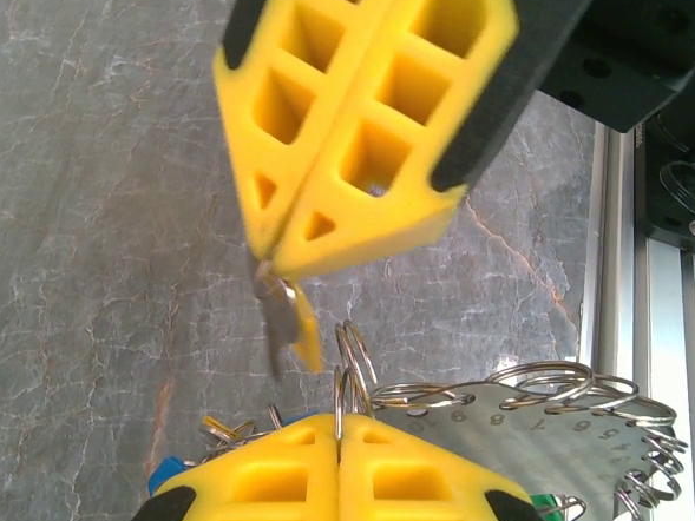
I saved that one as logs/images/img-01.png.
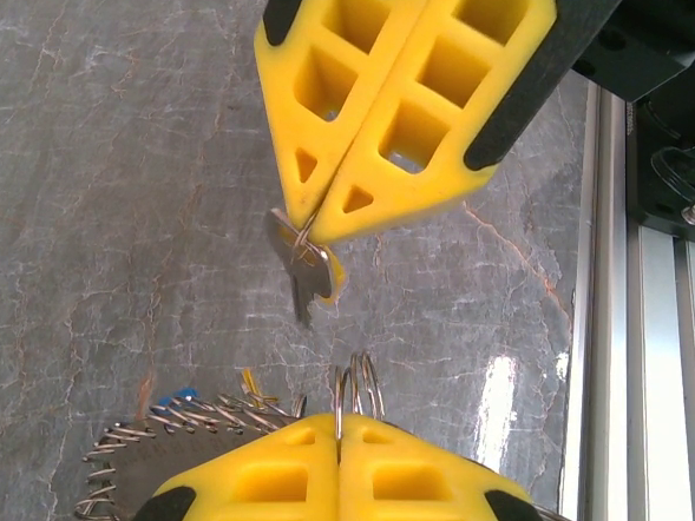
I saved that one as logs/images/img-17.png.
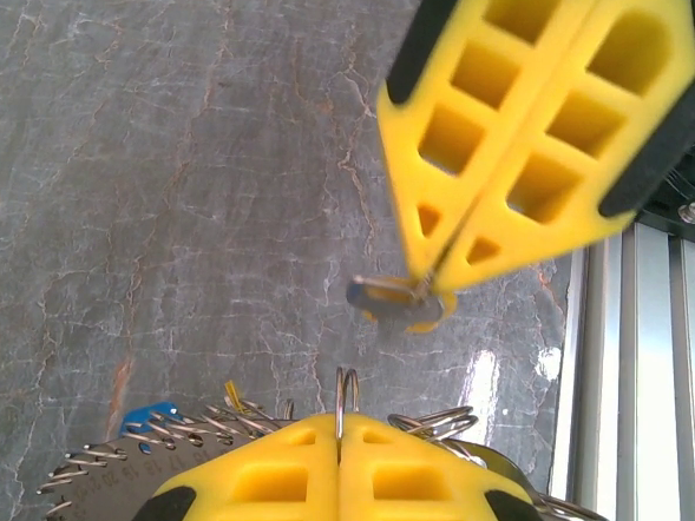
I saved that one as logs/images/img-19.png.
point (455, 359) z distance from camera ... 22 cm
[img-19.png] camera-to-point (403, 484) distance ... 7 cm
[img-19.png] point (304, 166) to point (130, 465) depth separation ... 14 cm
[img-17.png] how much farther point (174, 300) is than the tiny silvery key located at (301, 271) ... 12 cm
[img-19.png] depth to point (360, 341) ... 22 cm
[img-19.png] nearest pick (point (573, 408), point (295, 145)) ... Point (573, 408)
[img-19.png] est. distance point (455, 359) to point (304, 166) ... 13 cm
